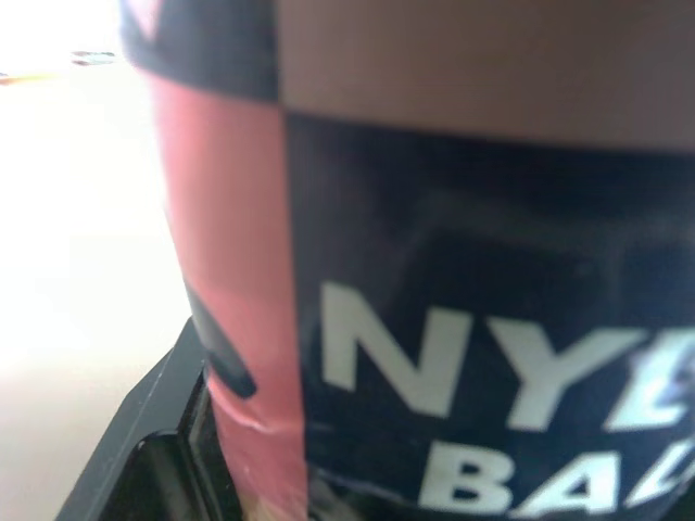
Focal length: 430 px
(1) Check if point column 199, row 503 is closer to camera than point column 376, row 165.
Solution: no
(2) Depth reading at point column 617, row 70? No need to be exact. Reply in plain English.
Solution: I'd say 33mm.
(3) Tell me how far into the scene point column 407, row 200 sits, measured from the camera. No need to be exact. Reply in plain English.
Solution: Approximately 39mm.
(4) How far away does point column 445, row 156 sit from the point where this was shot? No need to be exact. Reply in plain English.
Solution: I'd estimate 37mm.
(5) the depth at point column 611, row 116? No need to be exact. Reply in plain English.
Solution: It's roughly 34mm from the lens.
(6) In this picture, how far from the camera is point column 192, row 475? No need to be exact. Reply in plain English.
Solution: Depth: 61mm.
